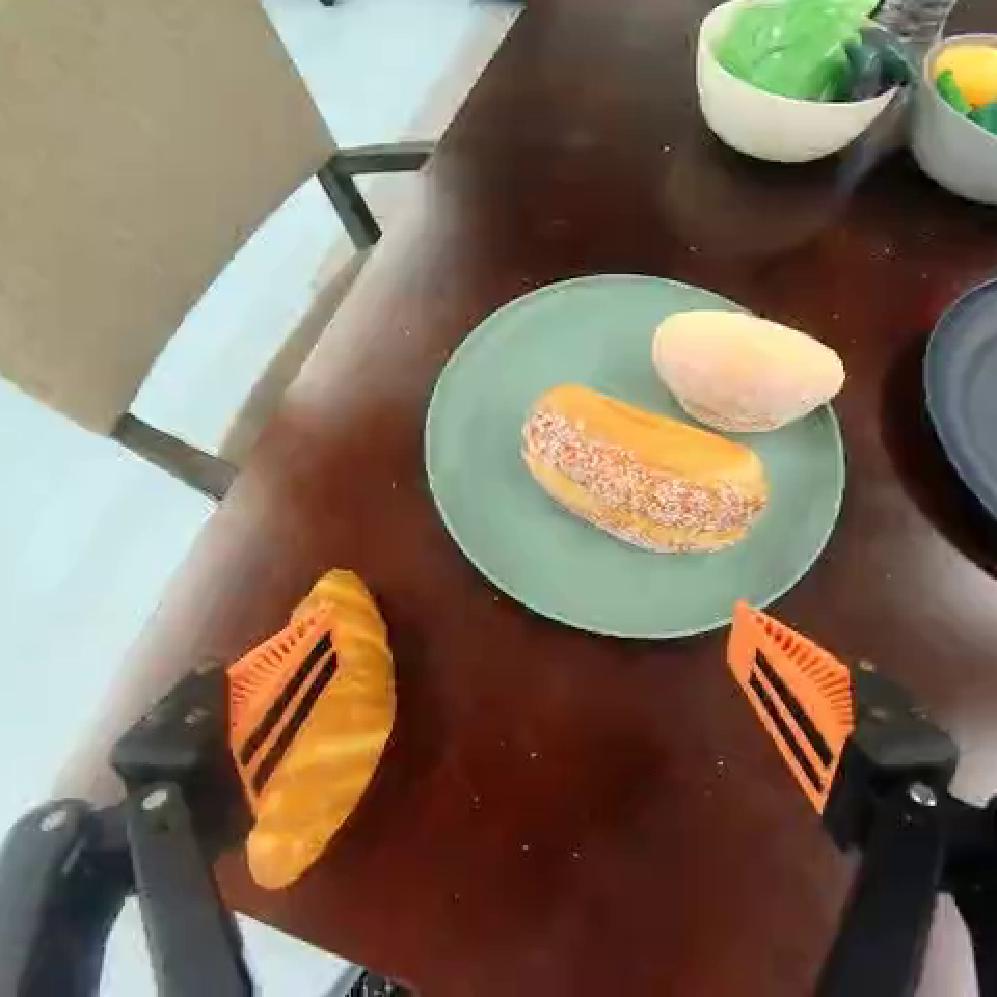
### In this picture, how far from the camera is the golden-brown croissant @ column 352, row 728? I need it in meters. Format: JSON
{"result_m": 0.229}

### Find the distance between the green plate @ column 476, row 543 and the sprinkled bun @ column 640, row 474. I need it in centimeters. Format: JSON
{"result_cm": 10.2}

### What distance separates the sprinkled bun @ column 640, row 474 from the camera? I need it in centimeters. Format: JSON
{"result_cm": 25.0}

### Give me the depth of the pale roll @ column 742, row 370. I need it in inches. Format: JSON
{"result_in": 11.3}

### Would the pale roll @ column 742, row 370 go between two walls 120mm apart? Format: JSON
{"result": true}

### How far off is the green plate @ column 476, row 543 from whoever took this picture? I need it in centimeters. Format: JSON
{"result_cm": 28.7}

